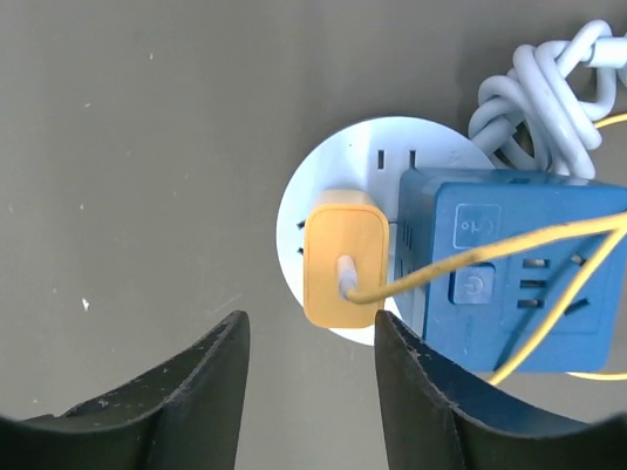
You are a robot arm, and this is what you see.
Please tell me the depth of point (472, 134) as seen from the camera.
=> That's 20.5 cm.
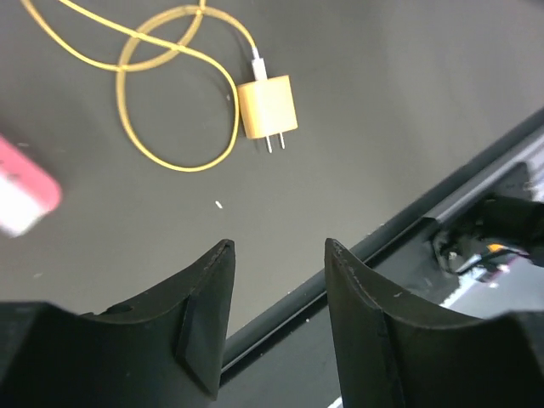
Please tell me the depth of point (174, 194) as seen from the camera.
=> That's 26.9 cm.
